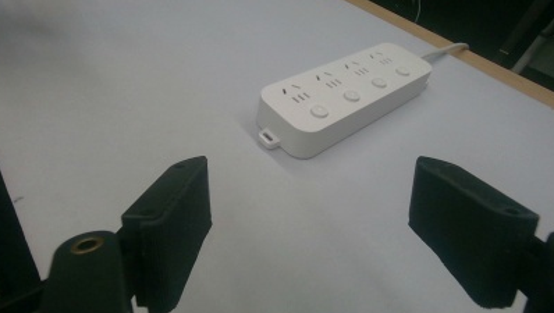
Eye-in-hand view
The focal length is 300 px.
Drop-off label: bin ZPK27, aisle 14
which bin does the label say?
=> ZPK27
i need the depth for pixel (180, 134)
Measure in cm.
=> 25.5
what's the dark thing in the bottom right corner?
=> a gripper finger
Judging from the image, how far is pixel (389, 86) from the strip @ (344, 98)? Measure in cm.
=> 5.6
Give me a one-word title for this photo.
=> Electricity
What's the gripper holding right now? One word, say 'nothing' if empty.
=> Nothing
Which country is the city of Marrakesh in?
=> Morocco
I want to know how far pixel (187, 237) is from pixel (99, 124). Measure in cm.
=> 21.3
